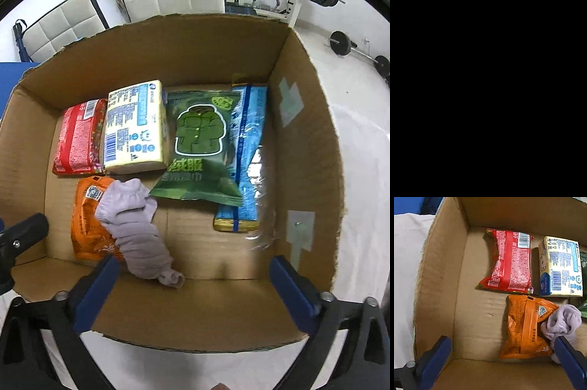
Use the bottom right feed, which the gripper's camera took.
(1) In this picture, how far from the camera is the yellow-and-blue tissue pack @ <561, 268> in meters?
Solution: About 0.17 m.
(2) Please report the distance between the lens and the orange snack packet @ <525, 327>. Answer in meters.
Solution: About 0.17 m.
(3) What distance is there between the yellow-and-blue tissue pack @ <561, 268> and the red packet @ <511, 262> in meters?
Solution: About 0.07 m.
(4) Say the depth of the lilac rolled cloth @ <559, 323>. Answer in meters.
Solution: About 0.15 m.
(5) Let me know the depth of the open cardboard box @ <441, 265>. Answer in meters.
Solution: About 0.15 m.
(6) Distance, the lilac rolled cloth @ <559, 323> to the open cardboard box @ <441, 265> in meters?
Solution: About 0.17 m.
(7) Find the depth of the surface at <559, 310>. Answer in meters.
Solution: About 0.16 m.
